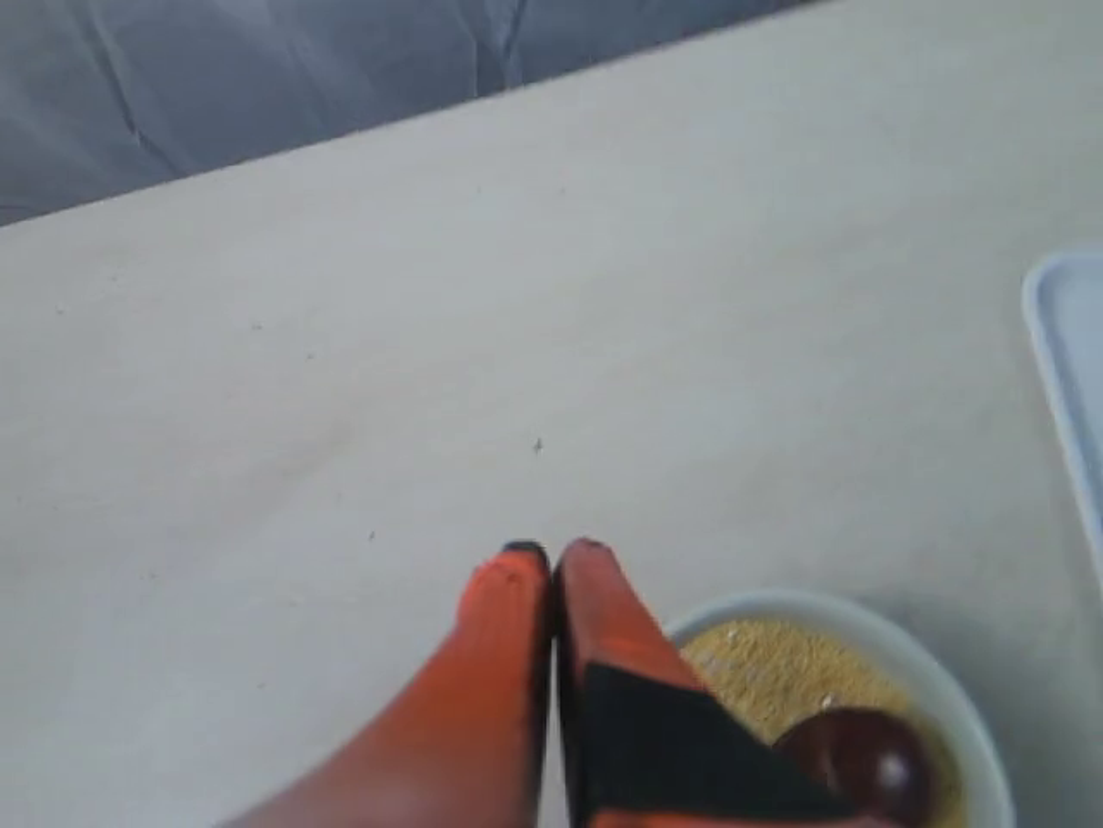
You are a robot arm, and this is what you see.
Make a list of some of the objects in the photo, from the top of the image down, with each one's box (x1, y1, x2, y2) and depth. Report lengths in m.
white plastic tray: [1024, 252, 1103, 578], 0.396 m
white bowl: [665, 590, 1015, 828], 0.287 m
dark red ball: [774, 707, 934, 828], 0.266 m

